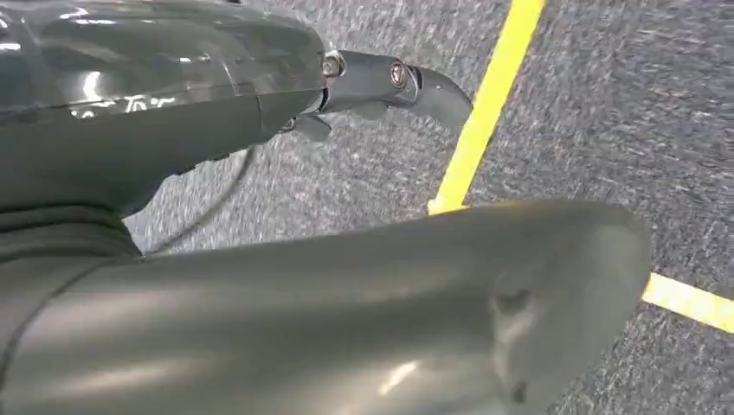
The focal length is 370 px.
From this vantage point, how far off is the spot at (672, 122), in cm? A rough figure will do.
Around 51 cm.
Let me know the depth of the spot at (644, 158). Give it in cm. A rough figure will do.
About 52 cm from the camera.
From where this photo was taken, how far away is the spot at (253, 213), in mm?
Roughly 715 mm from the viewpoint.
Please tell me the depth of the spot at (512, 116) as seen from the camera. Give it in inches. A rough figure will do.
22 in or so.
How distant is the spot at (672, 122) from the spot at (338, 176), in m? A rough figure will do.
0.50 m or so.
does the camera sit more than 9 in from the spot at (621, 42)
Yep.
